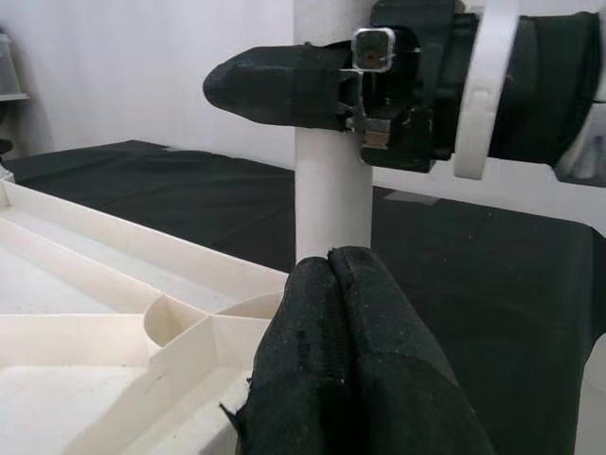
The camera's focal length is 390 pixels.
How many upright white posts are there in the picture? There is one upright white post.
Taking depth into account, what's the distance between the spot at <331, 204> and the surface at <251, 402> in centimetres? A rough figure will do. Just about 13 centimetres.
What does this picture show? A wrist-camera view shows black gripper fingers beside a white divided tray, with another black robotic gripper and a white post in front of a black-covered surface and a pale wall.
